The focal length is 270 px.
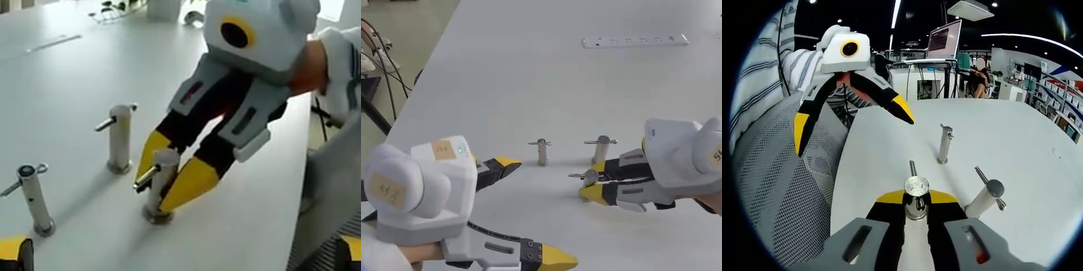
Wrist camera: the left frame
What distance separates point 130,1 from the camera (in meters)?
0.804

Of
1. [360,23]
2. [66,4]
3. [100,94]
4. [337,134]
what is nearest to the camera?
[337,134]

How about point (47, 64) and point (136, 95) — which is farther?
point (47, 64)

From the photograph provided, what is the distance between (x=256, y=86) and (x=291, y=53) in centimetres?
4.3

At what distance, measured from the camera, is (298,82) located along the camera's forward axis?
8.47 inches

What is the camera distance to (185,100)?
21.9 centimetres

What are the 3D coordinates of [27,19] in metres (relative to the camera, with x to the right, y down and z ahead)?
(-0.548, -0.410, 0.765)

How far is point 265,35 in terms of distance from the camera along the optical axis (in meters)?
0.162

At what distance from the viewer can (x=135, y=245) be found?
0.193 meters

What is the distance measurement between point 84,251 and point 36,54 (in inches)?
18.29

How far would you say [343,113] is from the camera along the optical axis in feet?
0.770

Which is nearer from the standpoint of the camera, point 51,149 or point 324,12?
point 51,149

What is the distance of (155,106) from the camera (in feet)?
1.228

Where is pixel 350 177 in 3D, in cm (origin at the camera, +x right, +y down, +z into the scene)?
(19.8, 5.1, 26.2)

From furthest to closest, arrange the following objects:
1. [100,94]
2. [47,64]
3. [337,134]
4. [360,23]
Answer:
[360,23] > [47,64] > [100,94] > [337,134]

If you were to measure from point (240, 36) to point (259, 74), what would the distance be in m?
0.040

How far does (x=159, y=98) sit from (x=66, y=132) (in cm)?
15.6

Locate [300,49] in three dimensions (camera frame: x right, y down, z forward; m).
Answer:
(0.090, -0.064, 0.177)

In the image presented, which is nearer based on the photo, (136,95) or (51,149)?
(51,149)

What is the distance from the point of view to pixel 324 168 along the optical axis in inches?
11.96

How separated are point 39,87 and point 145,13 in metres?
0.791

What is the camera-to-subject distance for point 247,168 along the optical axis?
0.294 m

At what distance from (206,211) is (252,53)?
0.142 m
